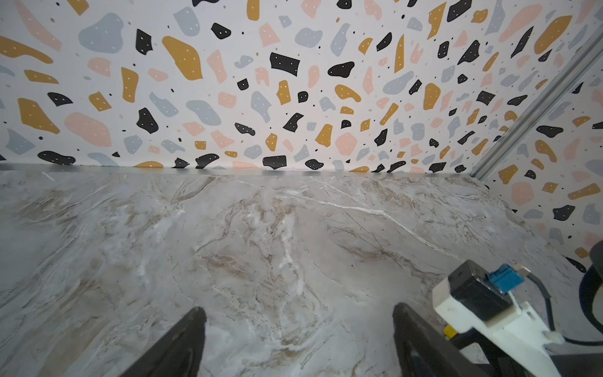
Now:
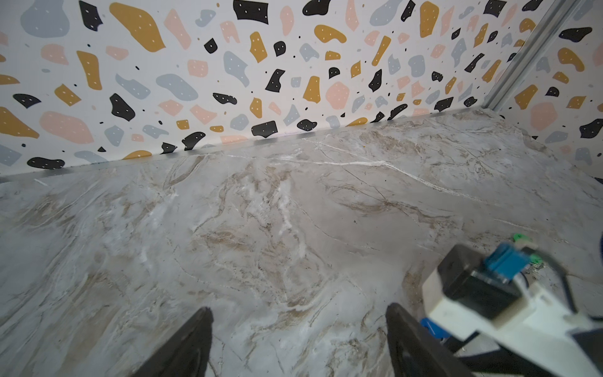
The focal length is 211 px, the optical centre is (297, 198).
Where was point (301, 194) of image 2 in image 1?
[303, 230]
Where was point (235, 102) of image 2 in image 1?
[253, 133]
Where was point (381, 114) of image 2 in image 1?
[381, 166]
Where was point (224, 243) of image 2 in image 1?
[225, 268]
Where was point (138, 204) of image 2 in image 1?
[143, 214]
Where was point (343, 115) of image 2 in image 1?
[348, 161]
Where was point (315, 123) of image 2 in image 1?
[321, 164]
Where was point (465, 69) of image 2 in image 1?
[458, 141]
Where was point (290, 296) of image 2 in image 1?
[285, 333]
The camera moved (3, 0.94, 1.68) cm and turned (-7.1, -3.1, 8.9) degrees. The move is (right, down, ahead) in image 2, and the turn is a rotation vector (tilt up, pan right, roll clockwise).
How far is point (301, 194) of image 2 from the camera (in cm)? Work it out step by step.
In image 1: (303, 230)
Lens distortion: small
With the camera's turn undone = (303, 230) rotated by (7.1, 3.1, -8.9) degrees = (317, 202)
Parallax in x = 317 − 301 = 16 px
Pixels from centre = 317 − 297 = 20 px
Depth = (focal length × move right − pixels from centre × move ahead) ÷ parallax = (211 × 3 − 20 × 1.68) ÷ 16 = (633 − 33.6) ÷ 16 = 599.4 ÷ 16 = 37.5 cm
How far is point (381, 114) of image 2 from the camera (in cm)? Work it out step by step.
In image 1: (381, 166)
Lens distortion: small
With the camera's turn undone = (381, 166) rotated by (7.1, 3.1, -8.9) degrees = (389, 123)
Parallax in y = 123 − 114 = 9 px, too small to triangulate
Estimated depth ≈ 54.4 cm
